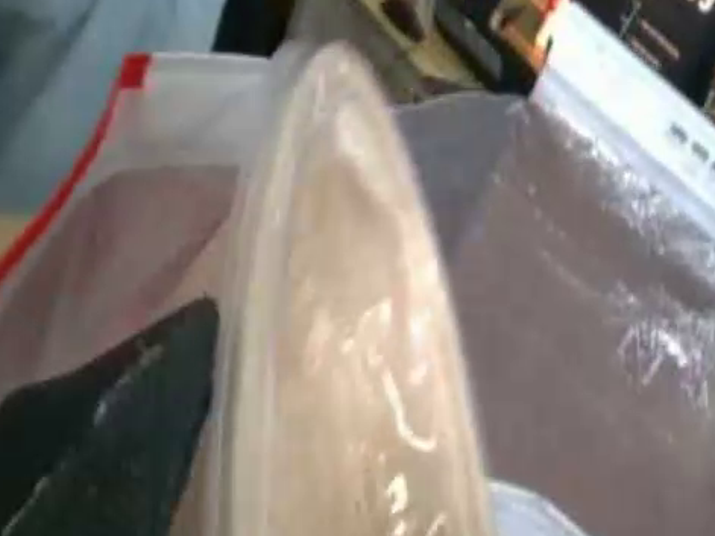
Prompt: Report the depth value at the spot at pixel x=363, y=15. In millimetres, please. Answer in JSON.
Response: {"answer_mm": 1469}

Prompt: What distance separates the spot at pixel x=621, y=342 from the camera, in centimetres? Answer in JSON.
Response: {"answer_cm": 30.1}

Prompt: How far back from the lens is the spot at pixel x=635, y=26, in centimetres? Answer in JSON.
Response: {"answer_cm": 110.1}

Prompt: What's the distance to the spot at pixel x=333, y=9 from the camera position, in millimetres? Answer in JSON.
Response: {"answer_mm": 1533}

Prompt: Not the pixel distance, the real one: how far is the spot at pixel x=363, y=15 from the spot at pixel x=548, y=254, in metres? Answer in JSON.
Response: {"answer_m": 1.211}

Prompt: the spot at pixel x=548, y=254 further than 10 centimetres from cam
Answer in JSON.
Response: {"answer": true}

